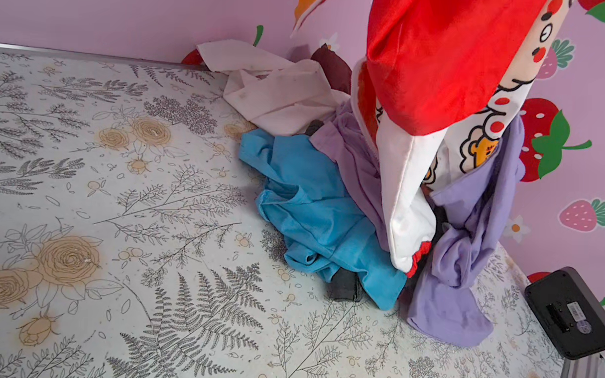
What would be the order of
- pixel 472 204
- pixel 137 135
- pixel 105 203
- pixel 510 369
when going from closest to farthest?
pixel 105 203 → pixel 472 204 → pixel 137 135 → pixel 510 369

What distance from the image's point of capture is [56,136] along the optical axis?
38.1cm

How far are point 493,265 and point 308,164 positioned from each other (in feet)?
1.50

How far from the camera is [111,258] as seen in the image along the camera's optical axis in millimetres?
326

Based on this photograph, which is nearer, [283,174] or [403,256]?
[403,256]

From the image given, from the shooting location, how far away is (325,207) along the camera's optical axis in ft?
1.28

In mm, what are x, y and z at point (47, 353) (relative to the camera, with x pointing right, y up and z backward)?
(-181, -112, -266)

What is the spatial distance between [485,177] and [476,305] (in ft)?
0.78

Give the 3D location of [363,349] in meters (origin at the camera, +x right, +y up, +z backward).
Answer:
(0.072, -0.176, -0.373)

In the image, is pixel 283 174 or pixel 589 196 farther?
pixel 589 196

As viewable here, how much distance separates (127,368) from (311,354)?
0.16m

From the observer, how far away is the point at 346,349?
36.4 centimetres

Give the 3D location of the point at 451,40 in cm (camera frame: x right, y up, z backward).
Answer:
(10.0, 9.2, -21.6)

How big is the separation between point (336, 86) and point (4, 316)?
483mm

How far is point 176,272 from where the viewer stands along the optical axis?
1.120 feet

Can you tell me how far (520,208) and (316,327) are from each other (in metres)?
0.58

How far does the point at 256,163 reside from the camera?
438 millimetres

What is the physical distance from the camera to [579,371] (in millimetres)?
544

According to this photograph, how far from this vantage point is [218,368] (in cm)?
30.3

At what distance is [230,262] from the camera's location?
0.37 m

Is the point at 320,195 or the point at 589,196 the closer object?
the point at 320,195

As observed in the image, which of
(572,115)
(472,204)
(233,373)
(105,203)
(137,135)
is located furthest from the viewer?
(572,115)

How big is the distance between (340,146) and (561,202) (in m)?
0.54
